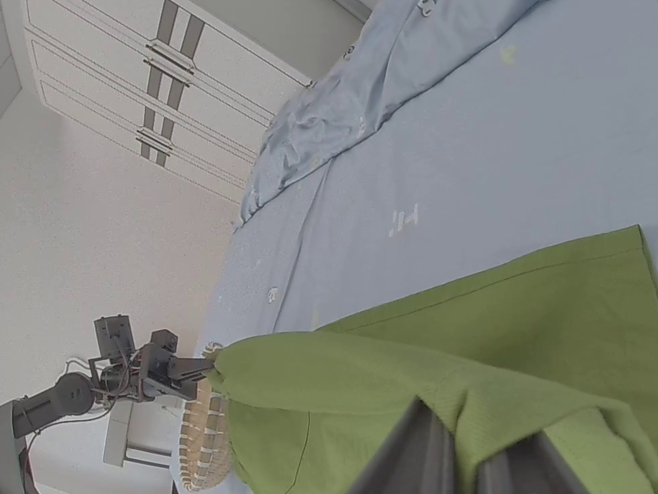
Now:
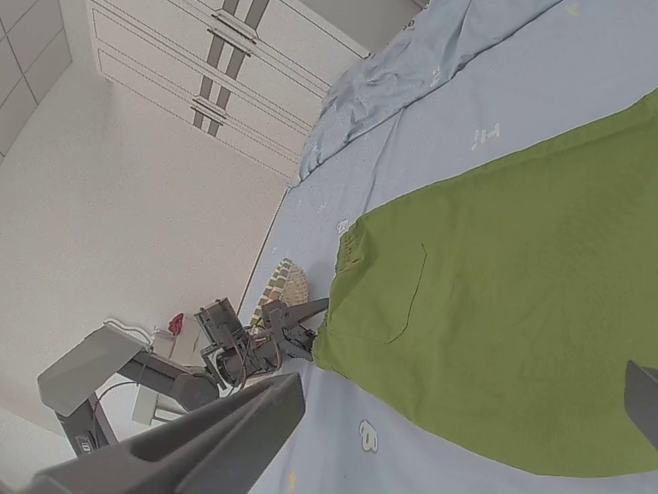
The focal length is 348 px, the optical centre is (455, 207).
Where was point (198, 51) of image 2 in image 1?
[137, 82]
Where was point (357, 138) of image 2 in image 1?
[291, 185]
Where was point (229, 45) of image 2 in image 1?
[167, 75]
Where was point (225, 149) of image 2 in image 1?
[175, 179]
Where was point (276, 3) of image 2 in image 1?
[210, 31]
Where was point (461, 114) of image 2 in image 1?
[382, 182]
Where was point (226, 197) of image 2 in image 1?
[179, 228]
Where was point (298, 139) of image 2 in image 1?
[247, 168]
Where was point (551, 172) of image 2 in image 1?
[464, 304]
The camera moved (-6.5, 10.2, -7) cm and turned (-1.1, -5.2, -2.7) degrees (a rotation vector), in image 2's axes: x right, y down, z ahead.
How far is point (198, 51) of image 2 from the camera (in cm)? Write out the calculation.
Same point in image 1: (137, 82)
Lens distortion: too large to triangulate
Estimated depth ~ 144.5 cm
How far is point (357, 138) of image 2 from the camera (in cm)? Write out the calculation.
Same point in image 1: (291, 185)
Lens distortion: too large to triangulate
Estimated depth ~ 95.2 cm
